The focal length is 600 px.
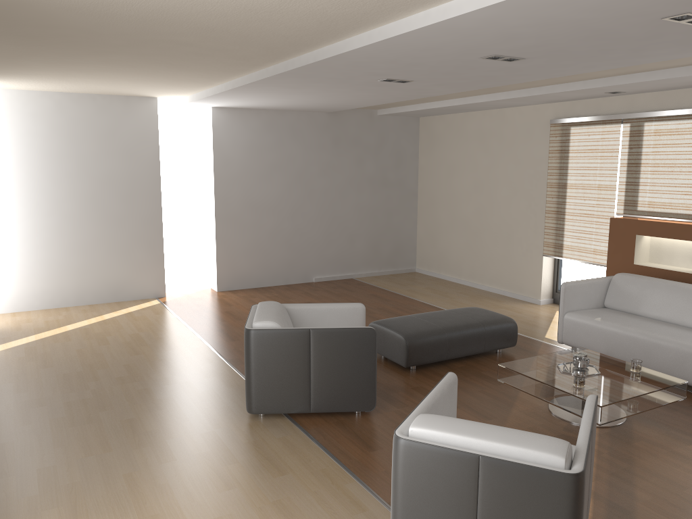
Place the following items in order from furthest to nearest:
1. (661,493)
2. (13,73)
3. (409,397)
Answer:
(13,73) → (409,397) → (661,493)

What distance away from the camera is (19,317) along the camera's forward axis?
693cm

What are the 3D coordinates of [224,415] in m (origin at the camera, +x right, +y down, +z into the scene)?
(-0.86, 1.11, 4.26)

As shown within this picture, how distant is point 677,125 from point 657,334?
2.29 metres

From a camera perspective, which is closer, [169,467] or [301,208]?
[169,467]

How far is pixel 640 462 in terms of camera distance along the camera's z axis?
3.61 meters

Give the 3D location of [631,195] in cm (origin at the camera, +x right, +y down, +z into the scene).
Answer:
(306, -68, 642)

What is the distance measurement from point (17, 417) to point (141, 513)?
67.2 inches

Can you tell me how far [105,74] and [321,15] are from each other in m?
3.16

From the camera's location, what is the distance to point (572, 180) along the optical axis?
23.2ft

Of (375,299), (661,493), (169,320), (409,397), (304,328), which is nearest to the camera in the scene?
(661,493)

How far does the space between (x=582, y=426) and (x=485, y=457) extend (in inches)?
22.3

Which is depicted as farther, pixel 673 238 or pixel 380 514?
pixel 673 238

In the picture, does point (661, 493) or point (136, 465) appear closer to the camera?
point (661, 493)

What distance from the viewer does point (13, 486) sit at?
3.31 meters

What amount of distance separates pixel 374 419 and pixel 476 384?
3.65 feet

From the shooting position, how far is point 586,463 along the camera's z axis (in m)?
2.28

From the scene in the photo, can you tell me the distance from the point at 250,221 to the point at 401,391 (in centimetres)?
442

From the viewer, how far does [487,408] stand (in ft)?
14.4

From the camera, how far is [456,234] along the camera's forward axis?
9.02 m

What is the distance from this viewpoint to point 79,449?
12.3 feet

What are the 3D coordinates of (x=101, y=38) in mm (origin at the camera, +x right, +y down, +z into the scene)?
(-1631, -1477, 4001)

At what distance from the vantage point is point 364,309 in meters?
4.83
